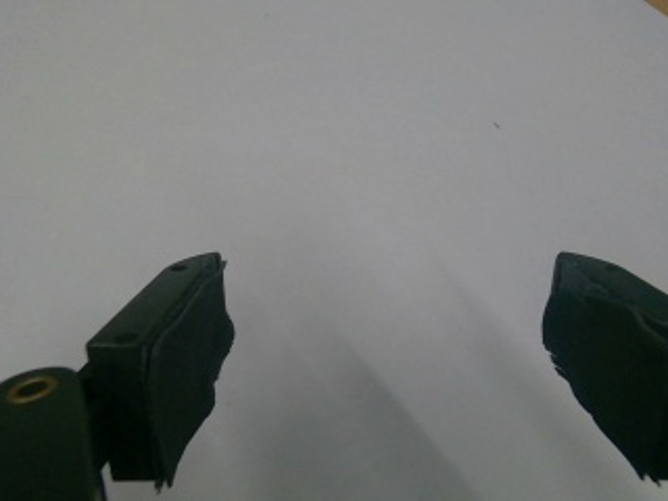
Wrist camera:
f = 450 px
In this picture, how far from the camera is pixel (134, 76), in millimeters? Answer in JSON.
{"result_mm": 179}
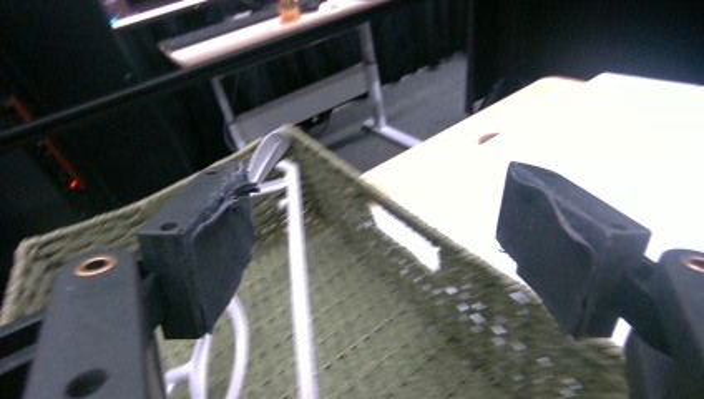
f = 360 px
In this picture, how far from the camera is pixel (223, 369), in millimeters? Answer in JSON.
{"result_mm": 291}
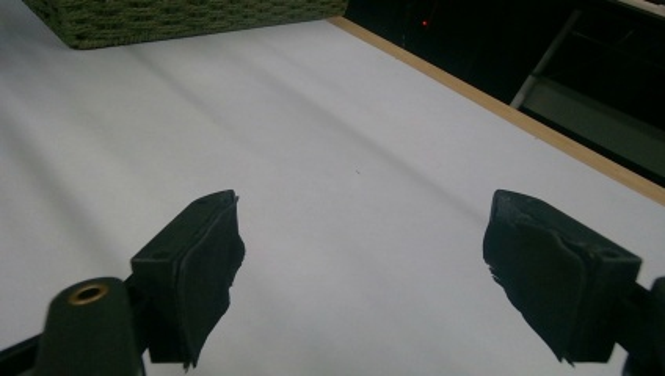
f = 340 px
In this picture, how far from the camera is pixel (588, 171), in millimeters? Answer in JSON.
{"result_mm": 343}
